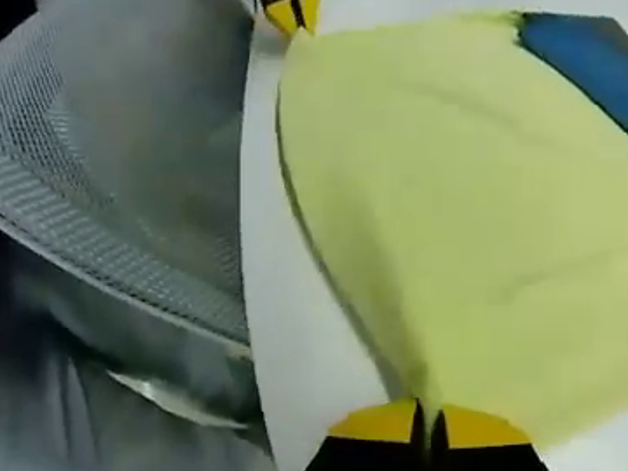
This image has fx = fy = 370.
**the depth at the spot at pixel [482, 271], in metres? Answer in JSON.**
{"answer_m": 0.147}

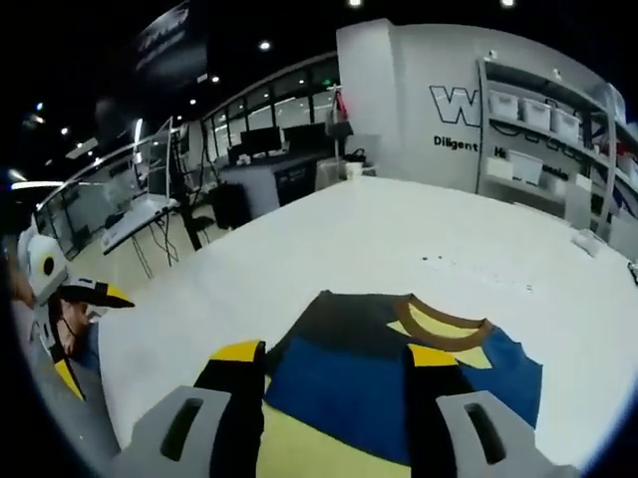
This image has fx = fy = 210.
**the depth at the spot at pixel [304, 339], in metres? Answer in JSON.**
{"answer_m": 0.231}

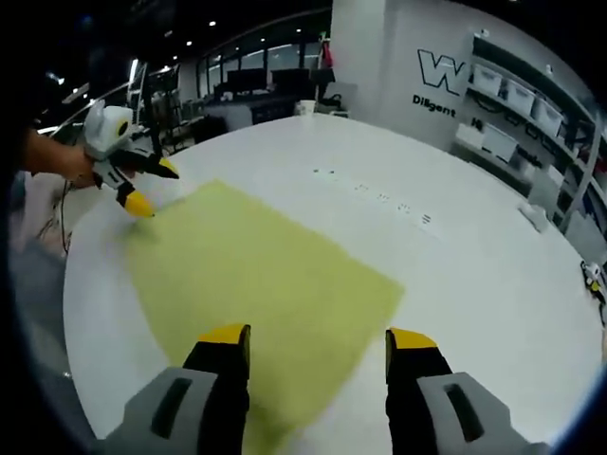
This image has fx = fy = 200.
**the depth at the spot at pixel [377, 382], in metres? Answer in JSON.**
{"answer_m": 0.132}

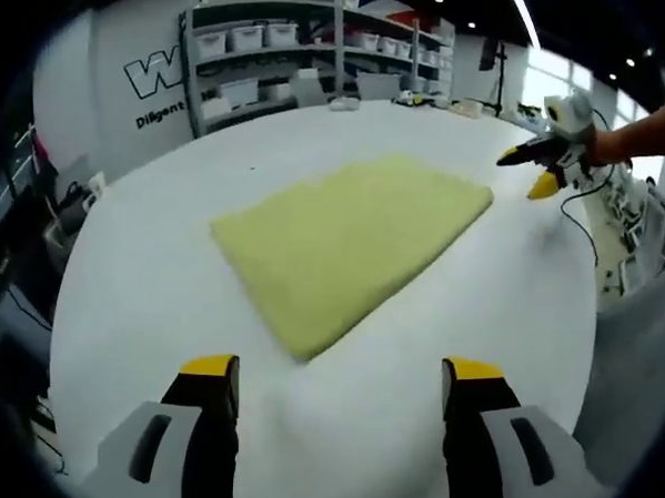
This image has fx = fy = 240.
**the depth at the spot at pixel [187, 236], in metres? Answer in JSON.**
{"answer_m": 0.280}

